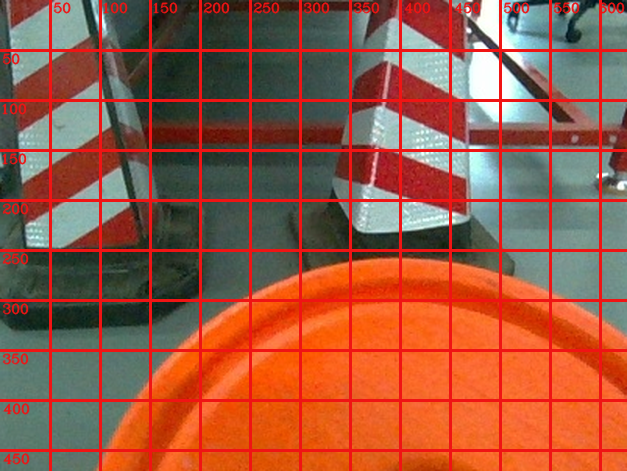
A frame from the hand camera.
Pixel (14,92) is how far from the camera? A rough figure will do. About 896 mm.
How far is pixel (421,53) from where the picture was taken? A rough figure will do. About 967 mm.
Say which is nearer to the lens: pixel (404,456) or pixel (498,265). Pixel (404,456).
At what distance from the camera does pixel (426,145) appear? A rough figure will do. About 1029 mm.
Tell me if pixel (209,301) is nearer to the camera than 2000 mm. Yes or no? Yes.
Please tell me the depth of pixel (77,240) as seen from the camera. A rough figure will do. About 999 mm.
